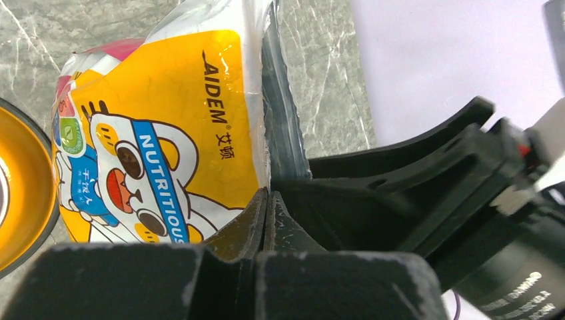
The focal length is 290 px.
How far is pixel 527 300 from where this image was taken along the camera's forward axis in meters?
0.11

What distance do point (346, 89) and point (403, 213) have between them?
0.52 m

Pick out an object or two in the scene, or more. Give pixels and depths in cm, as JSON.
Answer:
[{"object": "bag", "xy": [166, 120], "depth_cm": 16.6}]

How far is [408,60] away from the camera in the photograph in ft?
1.90

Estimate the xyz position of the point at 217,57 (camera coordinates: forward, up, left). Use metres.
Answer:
(0.146, 0.053, 0.033)

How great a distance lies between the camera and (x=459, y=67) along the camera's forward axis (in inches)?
20.35

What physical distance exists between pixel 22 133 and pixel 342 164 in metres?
0.33

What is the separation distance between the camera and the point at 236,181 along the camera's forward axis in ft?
0.54

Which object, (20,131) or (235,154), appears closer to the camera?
(235,154)

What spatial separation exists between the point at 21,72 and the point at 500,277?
0.43 meters

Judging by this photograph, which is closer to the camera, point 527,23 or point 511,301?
point 511,301

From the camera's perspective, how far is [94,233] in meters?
0.23

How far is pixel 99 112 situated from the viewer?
7.24 inches

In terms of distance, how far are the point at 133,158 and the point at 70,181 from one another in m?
0.08

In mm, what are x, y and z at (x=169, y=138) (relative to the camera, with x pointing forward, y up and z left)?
(168, 14, 66)

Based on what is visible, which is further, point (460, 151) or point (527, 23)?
point (527, 23)

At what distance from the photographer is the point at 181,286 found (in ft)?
0.10

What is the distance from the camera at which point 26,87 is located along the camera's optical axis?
303 mm
